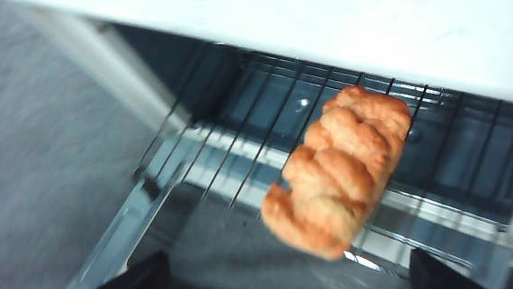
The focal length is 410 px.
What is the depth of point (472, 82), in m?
0.126
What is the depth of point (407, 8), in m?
0.143
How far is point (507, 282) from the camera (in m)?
0.284
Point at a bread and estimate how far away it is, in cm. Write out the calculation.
Pixel: (337, 174)
Opposite edges: (293, 246), (384, 95)
Size in the image = √((384 - 293)² + (246 - 95)²) = 176 px
Real size ≈ 9.6 cm
Depth = focal length × real size / size in the image = 410 × 9.6 / 176 = 22.4 cm
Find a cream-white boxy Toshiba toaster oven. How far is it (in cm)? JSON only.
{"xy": [175, 43], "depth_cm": 32.8}
